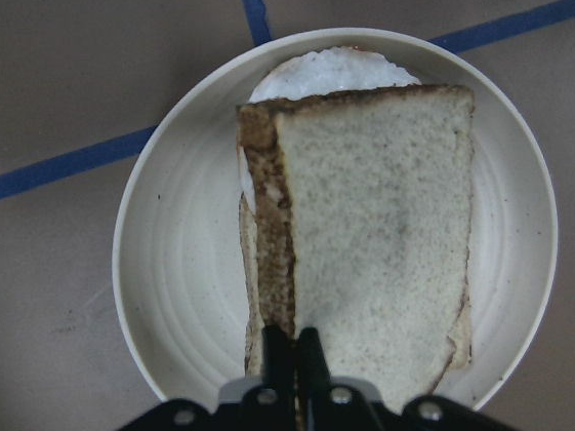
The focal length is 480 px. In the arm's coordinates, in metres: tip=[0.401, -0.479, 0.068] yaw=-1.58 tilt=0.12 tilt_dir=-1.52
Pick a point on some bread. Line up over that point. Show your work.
Bread: pixel (356, 235)
Spot straight below the gripper: (261, 287)
Error right in the image ≈ 0.024 m
Error up in the image ≈ 0.040 m
Image right, in the arm's axes = (cos(yaw), sin(yaw)) = (cos(-1.58), sin(-1.58)) = (-0.009, -1.000)
Image up, in the arm's axes = (-sin(yaw), cos(yaw)) = (1.000, -0.009)
Move = error right * image right + error up * image up = 0.024 * (-0.009, -1.000) + 0.040 * (1.000, -0.009) = (0.040, -0.024) m
Goal = tip + move = (0.401, -0.479) + (0.040, -0.024) = (0.441, -0.503) m
Length of the move = sqrt(0.040^2 + (-0.024)^2) = 0.047 m
Lined up before the move (within 0.02 m)? 0.047 >= 0.02, so no
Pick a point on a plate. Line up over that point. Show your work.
Plate: pixel (177, 261)
Spot straight below the gripper: (261, 287)
Error right in the image ≈ -0.039 m
Error up in the image ≈ 0.019 m
Image right, in the arm's axes = (cos(yaw), sin(yaw)) = (cos(-1.58), sin(-1.58)) = (-0.009, -1.000)
Image up, in the arm's axes = (-sin(yaw), cos(yaw)) = (1.000, -0.009)
Move = error right * image right + error up * image up = -0.039 * (-0.009, -1.000) + 0.019 * (1.000, -0.009) = (0.019, 0.039) m
Goal = tip + move = (0.401, -0.479) + (0.019, 0.039) = (0.420, -0.440) m
Length of the move = sqrt(0.019^2 + 0.039^2) = 0.043 m
Lined up before the move (within 0.02 m)? 0.043 >= 0.02, so no
